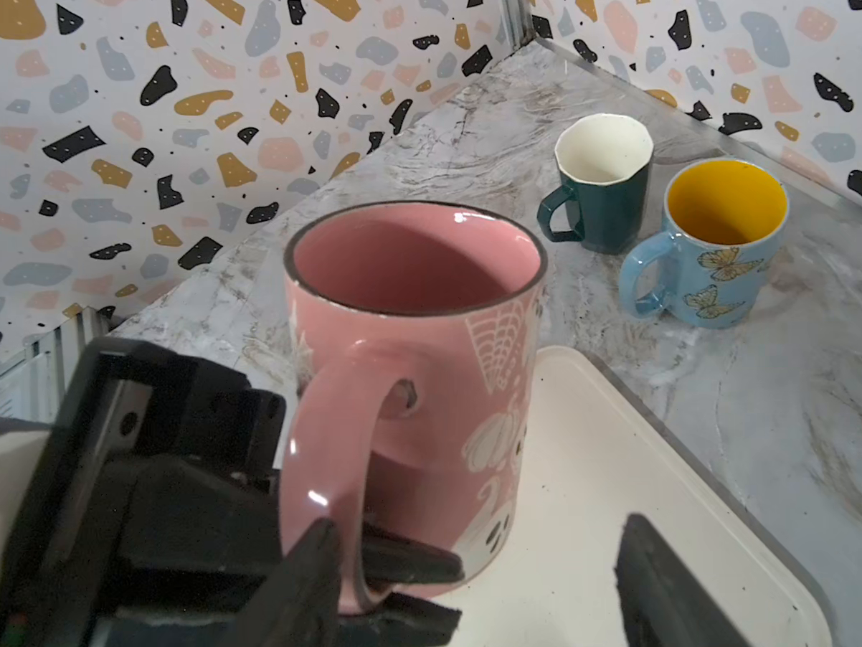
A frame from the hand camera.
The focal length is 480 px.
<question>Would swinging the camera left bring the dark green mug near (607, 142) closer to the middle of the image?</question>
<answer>no</answer>
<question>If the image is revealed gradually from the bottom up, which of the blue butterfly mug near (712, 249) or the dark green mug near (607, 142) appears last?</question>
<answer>the dark green mug</answer>
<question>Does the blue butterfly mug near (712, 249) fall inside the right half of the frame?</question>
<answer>yes</answer>
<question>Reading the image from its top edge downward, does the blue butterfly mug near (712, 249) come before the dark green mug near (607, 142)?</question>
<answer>no</answer>
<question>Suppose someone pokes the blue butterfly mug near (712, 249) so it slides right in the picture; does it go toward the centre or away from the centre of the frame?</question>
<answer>away from the centre</answer>
